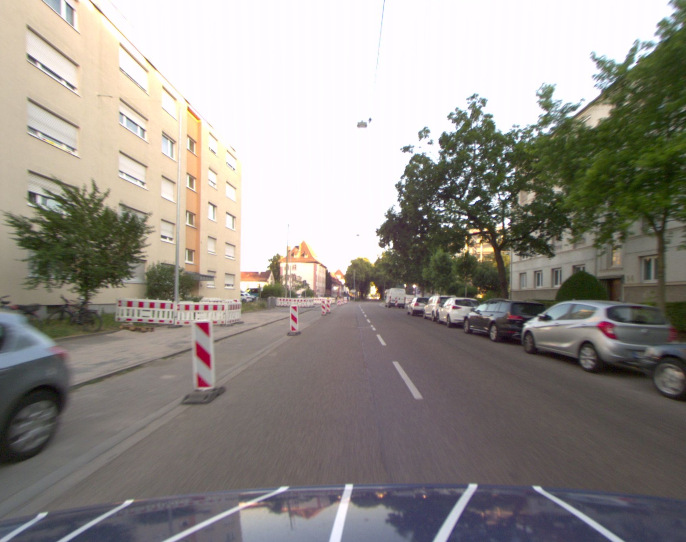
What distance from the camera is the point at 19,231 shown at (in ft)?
39.3

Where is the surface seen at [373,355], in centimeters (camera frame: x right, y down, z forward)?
(87, 236, 996)

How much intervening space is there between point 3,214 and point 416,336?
15.7 meters

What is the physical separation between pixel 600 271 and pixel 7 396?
3171 cm

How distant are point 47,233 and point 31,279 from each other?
3.62 meters

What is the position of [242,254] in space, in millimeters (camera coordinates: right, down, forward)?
(-9946, -1533, 37104)

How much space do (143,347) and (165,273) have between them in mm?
10777

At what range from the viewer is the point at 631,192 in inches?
435

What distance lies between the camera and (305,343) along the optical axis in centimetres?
1252

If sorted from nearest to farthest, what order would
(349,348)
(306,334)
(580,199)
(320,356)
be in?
1. (320,356)
2. (349,348)
3. (580,199)
4. (306,334)

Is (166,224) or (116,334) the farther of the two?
(166,224)

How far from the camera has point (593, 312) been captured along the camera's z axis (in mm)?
7440

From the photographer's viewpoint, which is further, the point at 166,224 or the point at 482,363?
the point at 166,224

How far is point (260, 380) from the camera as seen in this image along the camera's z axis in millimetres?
7256

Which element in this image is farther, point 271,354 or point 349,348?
point 349,348

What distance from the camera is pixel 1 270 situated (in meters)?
13.4

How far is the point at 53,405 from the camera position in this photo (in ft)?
12.2

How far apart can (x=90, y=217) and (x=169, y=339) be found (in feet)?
16.9

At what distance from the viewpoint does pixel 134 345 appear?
11.1 m

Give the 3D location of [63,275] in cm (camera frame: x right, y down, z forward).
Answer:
(-913, 20, 1221)

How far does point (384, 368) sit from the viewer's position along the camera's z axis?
8.16m

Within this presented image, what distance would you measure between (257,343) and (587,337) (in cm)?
968

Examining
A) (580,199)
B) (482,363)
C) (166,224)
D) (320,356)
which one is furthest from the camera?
(166,224)
